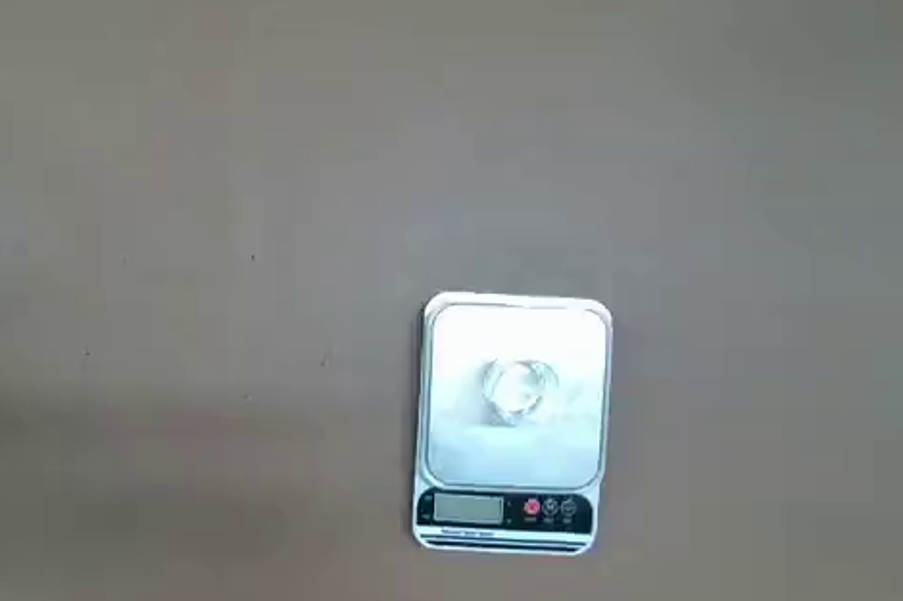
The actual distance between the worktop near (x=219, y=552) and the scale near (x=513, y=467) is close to 0.247m.
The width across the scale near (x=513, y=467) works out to 0.147m.
